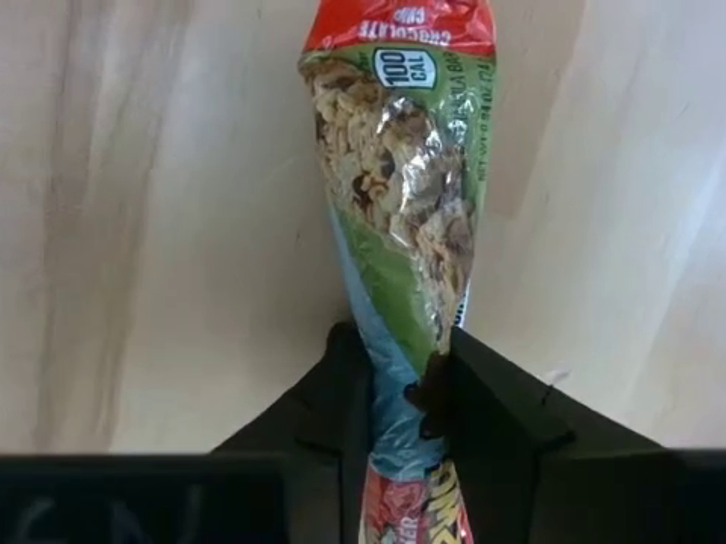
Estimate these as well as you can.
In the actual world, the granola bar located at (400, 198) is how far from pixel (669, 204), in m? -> Roughly 0.070m
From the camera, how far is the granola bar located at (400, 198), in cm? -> Roughly 8.1cm
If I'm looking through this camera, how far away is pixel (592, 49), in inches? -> Roughly 4.0in
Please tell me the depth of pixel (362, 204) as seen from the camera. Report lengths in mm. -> Roughly 82mm
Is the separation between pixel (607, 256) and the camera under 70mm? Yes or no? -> No
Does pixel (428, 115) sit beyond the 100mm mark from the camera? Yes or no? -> No
